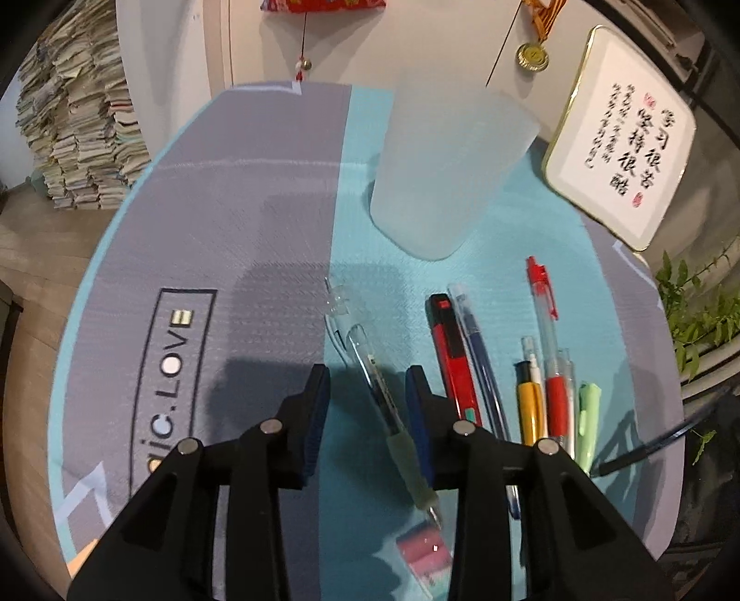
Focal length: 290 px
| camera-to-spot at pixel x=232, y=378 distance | 122 millimeters |
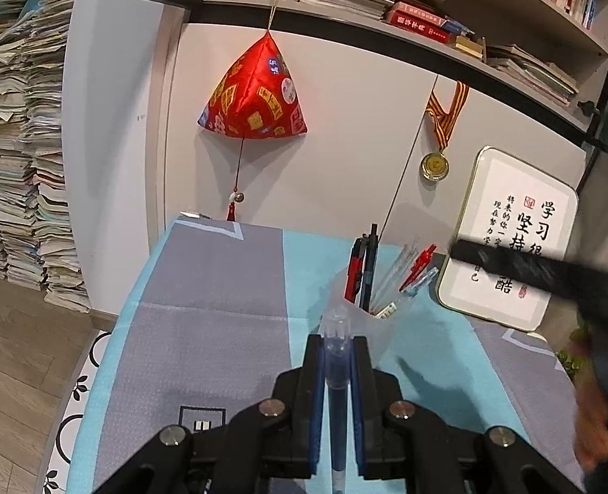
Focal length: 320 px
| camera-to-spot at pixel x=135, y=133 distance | 548 millimeters |
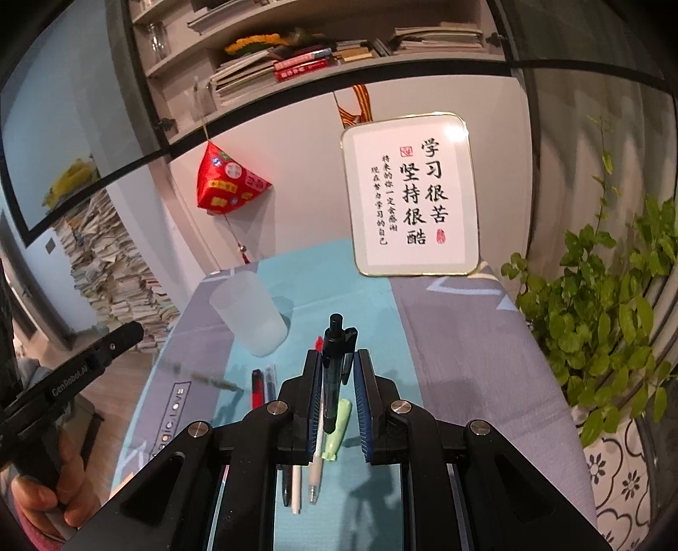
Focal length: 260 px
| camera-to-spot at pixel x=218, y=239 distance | 768 millimeters |
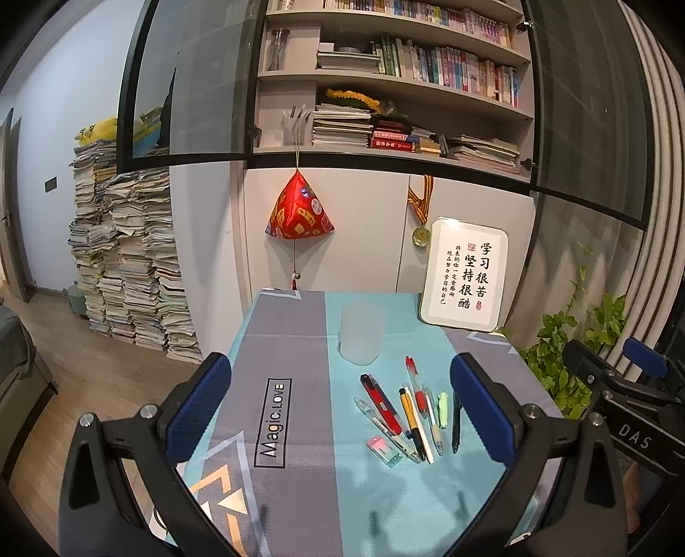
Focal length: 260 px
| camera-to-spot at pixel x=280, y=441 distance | 291 millimeters |
